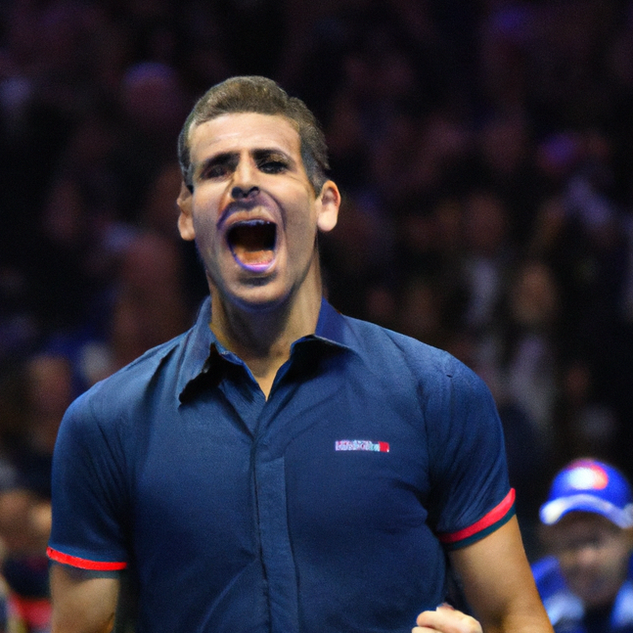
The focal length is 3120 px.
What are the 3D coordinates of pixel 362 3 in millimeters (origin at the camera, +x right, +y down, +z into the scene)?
(255, -1742, 17439)

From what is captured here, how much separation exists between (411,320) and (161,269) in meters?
1.18

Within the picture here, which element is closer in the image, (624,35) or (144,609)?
(144,609)

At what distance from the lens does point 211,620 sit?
4.47 metres

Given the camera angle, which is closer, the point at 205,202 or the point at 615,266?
the point at 205,202

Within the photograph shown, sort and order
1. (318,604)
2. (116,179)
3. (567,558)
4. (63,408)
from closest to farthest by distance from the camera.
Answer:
1. (318,604)
2. (567,558)
3. (63,408)
4. (116,179)

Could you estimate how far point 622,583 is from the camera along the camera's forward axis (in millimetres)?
9526

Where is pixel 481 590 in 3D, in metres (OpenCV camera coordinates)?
(0.25, 0.41, 4.71)

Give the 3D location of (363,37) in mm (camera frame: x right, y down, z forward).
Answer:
(255, -1517, 17044)

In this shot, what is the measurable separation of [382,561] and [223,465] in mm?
281

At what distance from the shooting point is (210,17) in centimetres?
1753

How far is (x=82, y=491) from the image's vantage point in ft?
15.4

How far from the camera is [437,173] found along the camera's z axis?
50.0ft

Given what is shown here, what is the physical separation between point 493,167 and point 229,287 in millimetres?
10547

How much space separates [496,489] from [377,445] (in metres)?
0.23

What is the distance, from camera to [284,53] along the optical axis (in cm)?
1724

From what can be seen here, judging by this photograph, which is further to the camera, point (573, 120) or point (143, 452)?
point (573, 120)

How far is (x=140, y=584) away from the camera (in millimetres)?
4672

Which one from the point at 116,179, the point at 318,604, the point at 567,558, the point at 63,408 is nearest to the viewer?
the point at 318,604

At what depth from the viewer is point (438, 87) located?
16782 mm

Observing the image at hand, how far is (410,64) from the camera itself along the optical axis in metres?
16.9

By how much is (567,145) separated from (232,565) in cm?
1156

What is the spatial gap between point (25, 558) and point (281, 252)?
23.6ft
